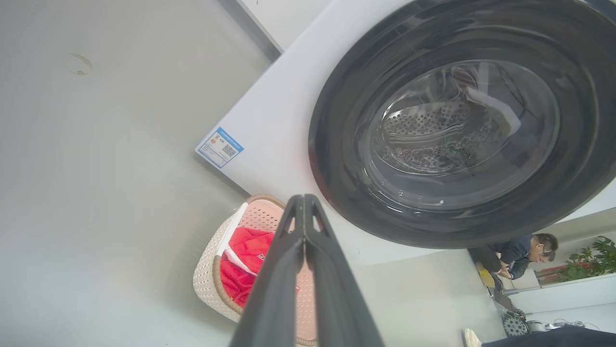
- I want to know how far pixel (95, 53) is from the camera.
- 50.2 cm
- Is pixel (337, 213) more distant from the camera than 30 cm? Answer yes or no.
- Yes
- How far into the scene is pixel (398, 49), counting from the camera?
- 30.3 cm
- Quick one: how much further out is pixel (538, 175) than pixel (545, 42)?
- 12.1 cm
